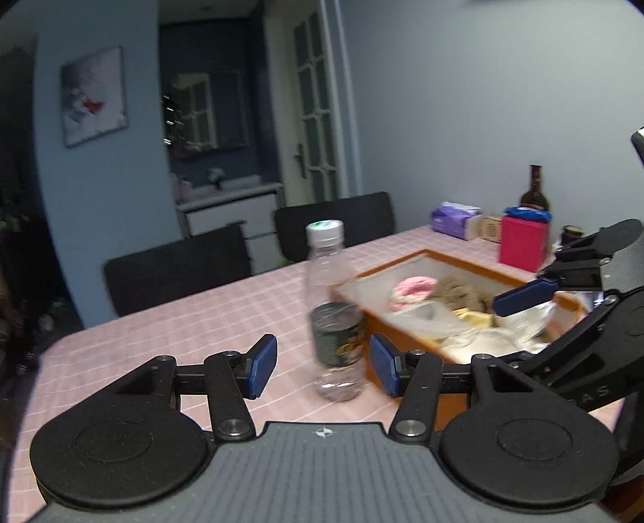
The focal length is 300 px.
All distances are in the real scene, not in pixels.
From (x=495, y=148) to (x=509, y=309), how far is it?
0.741 metres

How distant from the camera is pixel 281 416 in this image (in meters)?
0.329

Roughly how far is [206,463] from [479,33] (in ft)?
3.286

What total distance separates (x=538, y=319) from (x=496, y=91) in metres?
0.702

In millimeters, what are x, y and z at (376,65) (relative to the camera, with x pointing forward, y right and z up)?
(987, 205, 802)

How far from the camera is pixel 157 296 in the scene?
656 millimetres

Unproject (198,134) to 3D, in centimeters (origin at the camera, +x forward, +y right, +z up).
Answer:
(211.8, -101.8, 107.3)

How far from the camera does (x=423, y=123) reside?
0.916 metres

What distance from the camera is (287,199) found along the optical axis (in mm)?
2075

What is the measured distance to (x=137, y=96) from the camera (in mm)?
1334

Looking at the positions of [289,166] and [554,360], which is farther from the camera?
[289,166]

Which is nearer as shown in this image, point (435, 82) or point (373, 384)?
point (373, 384)

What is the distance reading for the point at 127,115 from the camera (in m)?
1.347

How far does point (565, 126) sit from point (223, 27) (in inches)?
99.21

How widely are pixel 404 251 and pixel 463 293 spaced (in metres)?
0.420

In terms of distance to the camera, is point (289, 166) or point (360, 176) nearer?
point (360, 176)

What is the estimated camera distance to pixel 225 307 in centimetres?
59.7

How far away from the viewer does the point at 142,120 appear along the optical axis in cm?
141.0

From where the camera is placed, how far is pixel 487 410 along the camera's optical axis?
0.057m

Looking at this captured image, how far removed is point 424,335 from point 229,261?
23.32 inches

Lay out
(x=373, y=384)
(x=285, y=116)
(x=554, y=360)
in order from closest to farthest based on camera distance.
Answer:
(x=554, y=360) → (x=373, y=384) → (x=285, y=116)

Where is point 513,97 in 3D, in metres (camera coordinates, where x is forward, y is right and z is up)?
(0.594, 0.507, 0.458)

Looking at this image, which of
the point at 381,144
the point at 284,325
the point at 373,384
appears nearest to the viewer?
the point at 373,384
